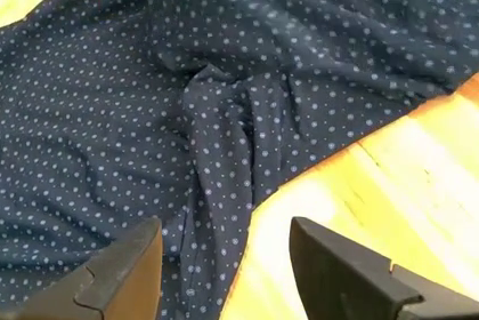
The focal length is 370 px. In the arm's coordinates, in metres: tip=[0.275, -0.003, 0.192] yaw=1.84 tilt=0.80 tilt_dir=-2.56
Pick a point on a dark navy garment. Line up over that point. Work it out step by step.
Dark navy garment: pixel (180, 82)
Going straight down, the gripper lands at: (284, 289)
Gap right in the picture ≈ -0.087 m
Gap up in the picture ≈ 0.204 m
Picture right, in the arm's axes = (cos(yaw), sin(yaw)) = (cos(1.84), sin(1.84)) = (-0.266, 0.964)
Picture up, in the arm's axes = (-sin(yaw), cos(yaw)) = (-0.964, -0.266)
Move = gap right × picture right + gap up × picture up = -0.087 × (-0.266, 0.964) + 0.204 × (-0.964, -0.266) = (-0.174, -0.138) m
New position = tip + move = (0.275, -0.003) + (-0.174, -0.138) = (0.101, -0.141) m
Distance to move = √((-0.174)² + (-0.138)²) = 0.222 m
Lined up to begin with (within 0.02 m)? 0.222 ≥ 0.02, so no
